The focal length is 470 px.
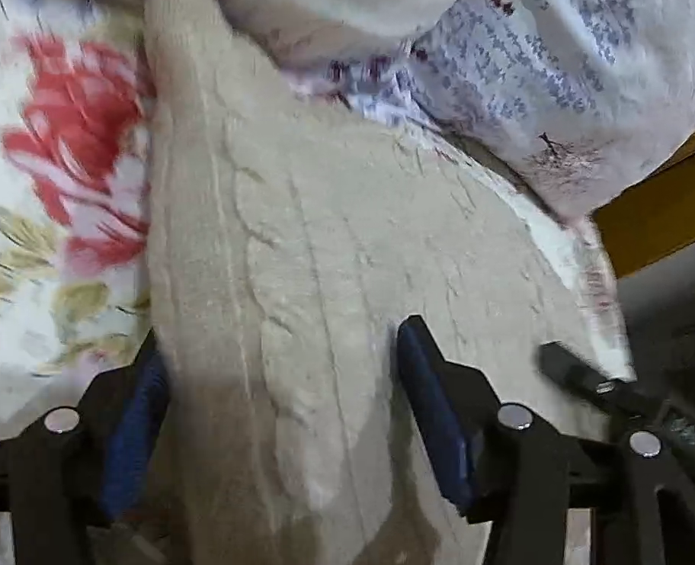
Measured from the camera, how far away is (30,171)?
0.369ft

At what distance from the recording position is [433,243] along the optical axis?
186 mm

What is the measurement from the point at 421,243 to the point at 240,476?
115 millimetres

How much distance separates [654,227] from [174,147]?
1.88 meters

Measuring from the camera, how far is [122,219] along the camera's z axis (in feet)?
0.43

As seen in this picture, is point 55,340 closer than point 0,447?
No

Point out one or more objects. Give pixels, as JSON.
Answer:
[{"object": "beige cable-knit garment", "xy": [293, 294]}]

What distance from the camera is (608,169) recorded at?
0.42 m

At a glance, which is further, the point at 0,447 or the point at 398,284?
the point at 398,284

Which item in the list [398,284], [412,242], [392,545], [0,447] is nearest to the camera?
[0,447]

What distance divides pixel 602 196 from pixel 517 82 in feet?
0.78

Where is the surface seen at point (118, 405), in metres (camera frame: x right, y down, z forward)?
(-0.043, 0.025, 0.080)

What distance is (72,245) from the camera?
118mm

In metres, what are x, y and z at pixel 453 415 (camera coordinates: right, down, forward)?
(0.022, 0.027, 0.090)

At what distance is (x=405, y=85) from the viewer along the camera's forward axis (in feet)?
0.93

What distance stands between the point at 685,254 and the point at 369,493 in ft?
6.51

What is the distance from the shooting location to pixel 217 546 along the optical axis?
0.09m

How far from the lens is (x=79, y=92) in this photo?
13.2 centimetres
